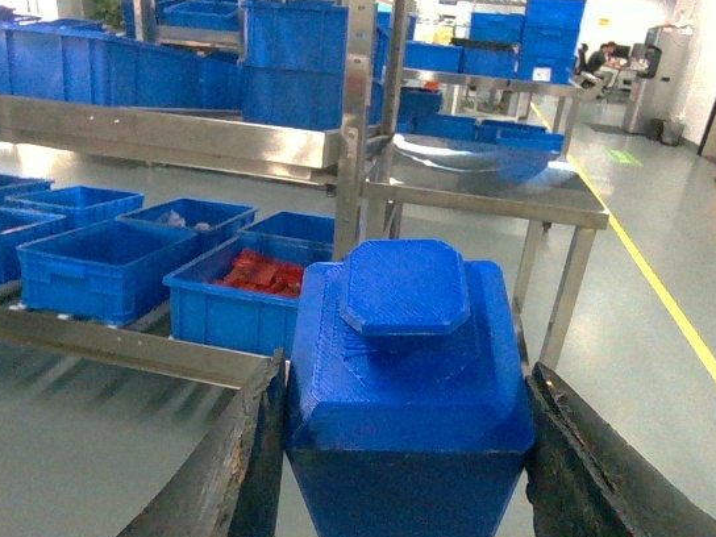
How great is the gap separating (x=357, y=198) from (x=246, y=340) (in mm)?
440

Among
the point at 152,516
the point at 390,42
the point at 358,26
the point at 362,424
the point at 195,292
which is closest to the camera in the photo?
the point at 152,516

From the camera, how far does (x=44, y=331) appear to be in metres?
1.36

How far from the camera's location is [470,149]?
1.63 meters

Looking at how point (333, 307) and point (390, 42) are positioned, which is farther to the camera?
point (390, 42)

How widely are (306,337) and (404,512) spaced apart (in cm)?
3.9

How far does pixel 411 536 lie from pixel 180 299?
1.26 metres

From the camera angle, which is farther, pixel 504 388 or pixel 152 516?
pixel 504 388

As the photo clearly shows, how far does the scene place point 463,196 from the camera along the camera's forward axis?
1171 mm

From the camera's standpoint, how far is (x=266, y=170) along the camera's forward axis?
3.442 ft

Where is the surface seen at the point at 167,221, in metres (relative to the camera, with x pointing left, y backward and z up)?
(0.694, -1.945, 0.172)

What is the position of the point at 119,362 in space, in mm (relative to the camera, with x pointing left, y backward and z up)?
(599, -1337, -236)

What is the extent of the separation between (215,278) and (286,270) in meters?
0.21

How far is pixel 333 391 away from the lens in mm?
85

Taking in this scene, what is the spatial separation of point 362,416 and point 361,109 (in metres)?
1.07

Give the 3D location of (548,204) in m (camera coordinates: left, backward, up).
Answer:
(-0.412, -1.147, 0.139)

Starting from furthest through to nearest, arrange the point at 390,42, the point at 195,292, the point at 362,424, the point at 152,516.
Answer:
the point at 390,42 > the point at 195,292 > the point at 362,424 > the point at 152,516

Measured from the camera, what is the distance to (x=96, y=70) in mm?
1121

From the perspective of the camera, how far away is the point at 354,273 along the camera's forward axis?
8.7cm

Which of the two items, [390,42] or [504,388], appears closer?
[504,388]

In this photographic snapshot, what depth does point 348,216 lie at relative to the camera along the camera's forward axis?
1.21 m

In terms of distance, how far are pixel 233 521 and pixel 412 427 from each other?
0.102ft

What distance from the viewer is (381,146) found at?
1.57 meters
